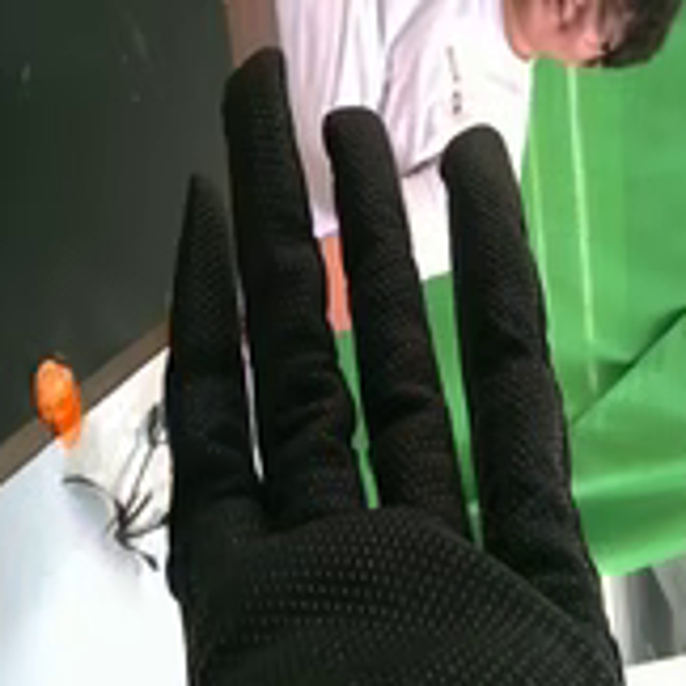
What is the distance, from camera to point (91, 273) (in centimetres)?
20.7

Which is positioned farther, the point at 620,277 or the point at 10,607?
the point at 620,277

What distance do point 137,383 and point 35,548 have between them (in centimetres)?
6.5

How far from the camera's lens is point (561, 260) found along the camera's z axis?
4.211 ft

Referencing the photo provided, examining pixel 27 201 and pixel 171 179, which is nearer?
pixel 27 201

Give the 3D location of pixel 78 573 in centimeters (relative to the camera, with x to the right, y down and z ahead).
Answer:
(-9.8, 4.8, 18.8)

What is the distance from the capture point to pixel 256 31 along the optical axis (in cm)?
41.3

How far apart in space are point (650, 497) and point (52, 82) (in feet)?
5.065

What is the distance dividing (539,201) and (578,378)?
1.002 ft

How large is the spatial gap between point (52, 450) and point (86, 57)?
0.321ft

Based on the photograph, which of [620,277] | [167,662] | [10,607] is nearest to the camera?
[10,607]

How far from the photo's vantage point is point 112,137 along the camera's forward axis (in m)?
0.225

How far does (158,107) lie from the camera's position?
0.863 ft

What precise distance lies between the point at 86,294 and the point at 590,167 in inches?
51.95

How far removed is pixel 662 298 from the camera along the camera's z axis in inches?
48.67

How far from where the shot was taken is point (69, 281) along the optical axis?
195 mm

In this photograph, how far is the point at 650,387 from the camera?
4.174 ft

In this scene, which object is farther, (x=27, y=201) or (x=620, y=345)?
(x=620, y=345)

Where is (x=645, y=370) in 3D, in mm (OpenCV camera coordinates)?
(844, 44, 1265)

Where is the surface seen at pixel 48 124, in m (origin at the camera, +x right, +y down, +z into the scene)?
(-0.113, -0.048, 0.192)

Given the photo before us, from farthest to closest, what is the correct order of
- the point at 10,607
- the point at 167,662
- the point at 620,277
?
the point at 620,277, the point at 167,662, the point at 10,607

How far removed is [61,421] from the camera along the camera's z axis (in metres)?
0.186

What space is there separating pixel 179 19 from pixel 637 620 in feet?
11.713
